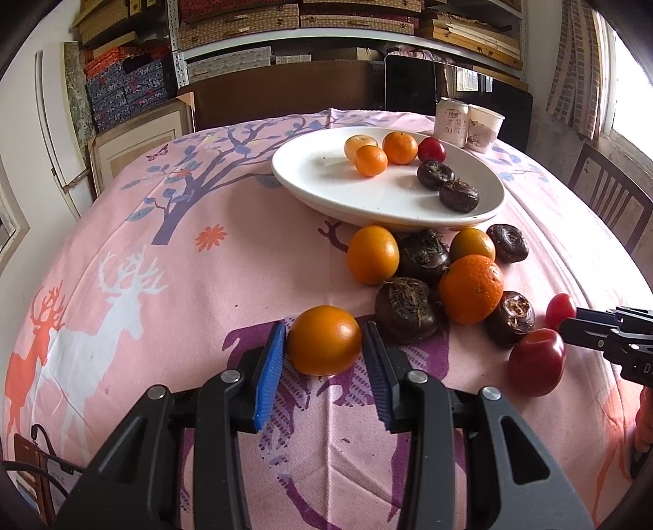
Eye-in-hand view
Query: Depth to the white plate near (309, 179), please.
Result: Roughly 0.259 m
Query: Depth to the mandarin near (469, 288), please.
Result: Roughly 0.123 m
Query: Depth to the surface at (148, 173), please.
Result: Roughly 0.348 m
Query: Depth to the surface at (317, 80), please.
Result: Roughly 0.870 m
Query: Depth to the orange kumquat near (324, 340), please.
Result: Roughly 0.110 m
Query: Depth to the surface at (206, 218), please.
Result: Roughly 0.233 m
